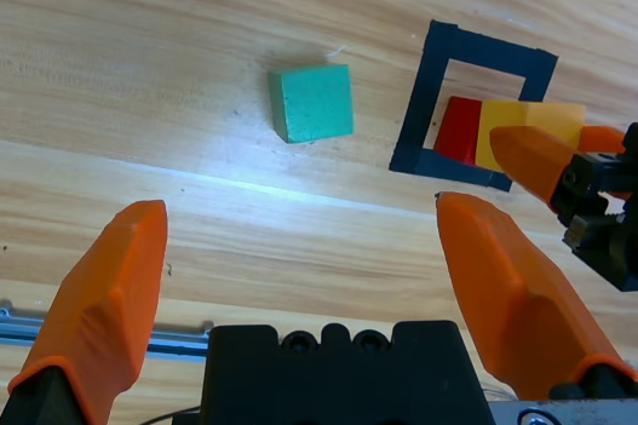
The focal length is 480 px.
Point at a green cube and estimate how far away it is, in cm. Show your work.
Location: (311, 98)
Opposite edges: (308, 68), (316, 138)
Apparent span = √((316 − 308)² + (138 − 68)²) = 70 px
True span ≈ 4.0 cm
Depth = focal length × true span / apparent span = 480 × 4.0 / 70 = 27.4 cm
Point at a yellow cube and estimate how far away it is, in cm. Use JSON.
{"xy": [561, 120], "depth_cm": 25.8}
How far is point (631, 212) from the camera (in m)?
0.188
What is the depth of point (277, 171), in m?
0.321
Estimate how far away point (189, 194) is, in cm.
31.4
